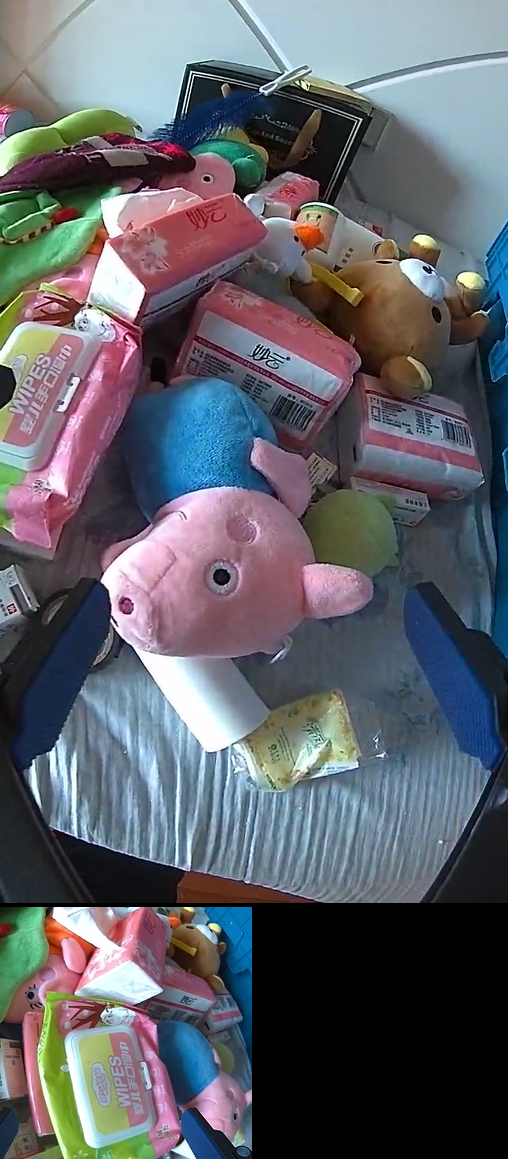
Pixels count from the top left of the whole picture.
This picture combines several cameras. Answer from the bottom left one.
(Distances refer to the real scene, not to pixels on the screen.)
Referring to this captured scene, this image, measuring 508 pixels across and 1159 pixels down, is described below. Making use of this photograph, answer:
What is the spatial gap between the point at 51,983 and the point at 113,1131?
0.497 feet

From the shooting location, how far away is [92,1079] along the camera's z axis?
0.144 meters

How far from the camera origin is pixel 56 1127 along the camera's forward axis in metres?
0.130

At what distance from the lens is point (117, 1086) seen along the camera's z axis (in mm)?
151

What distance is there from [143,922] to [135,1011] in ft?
0.312

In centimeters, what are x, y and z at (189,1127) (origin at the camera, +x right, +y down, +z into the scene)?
(3.7, 5.2, 10.0)

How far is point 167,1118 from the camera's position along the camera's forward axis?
16.2 centimetres

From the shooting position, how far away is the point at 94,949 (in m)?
0.231

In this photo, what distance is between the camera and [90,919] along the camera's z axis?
6.42 inches

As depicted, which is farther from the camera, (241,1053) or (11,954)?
(241,1053)

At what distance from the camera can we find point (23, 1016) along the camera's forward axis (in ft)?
0.613

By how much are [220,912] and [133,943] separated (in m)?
0.390

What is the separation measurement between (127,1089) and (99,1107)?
0.091 ft

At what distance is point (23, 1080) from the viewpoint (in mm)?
179

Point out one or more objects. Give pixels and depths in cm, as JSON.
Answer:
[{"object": "pink-and-green wipes pack", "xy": [110, 1088], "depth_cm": 14.7}]

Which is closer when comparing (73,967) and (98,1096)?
(98,1096)

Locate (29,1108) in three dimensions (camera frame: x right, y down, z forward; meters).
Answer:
(-0.102, 0.080, 0.181)
